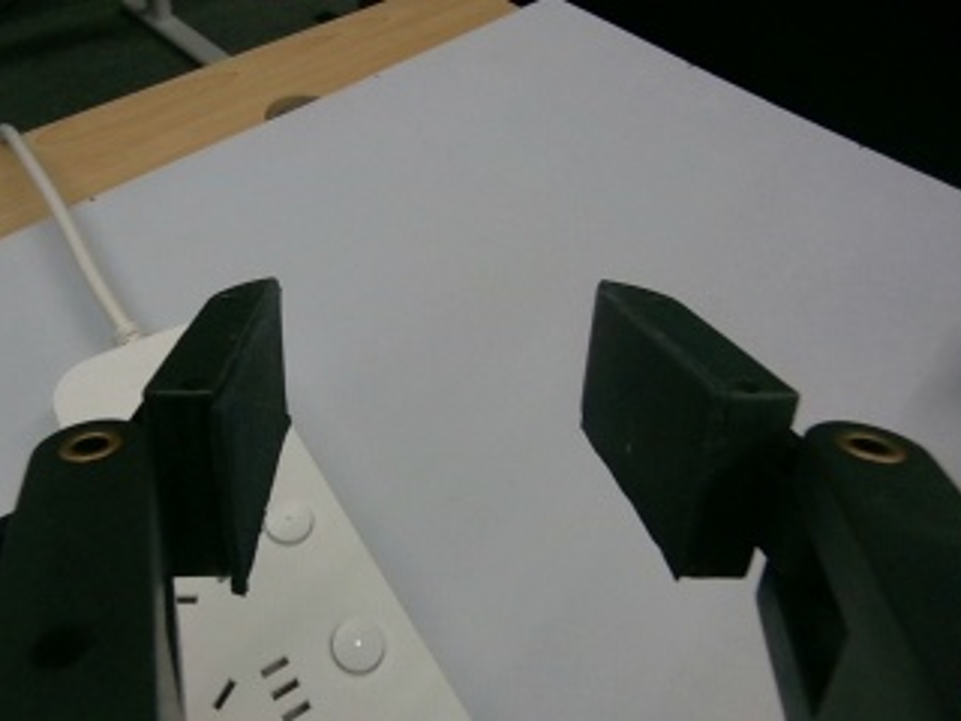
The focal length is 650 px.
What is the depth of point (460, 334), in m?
0.297
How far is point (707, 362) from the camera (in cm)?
8.2
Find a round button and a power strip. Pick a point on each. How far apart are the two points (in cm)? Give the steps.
Round button: at (355, 638), depth ≈ 17.7 cm
Power strip: at (304, 653), depth ≈ 17.5 cm
Offset in the image plane ≈ 1.4 cm
Depth offset = 17.7 − 17.5 = 0.2 cm
Distance = √(offset in the image plane² + depth offset²) = √(1.4² + 0.2²) = 1.4 cm
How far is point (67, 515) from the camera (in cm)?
6.4
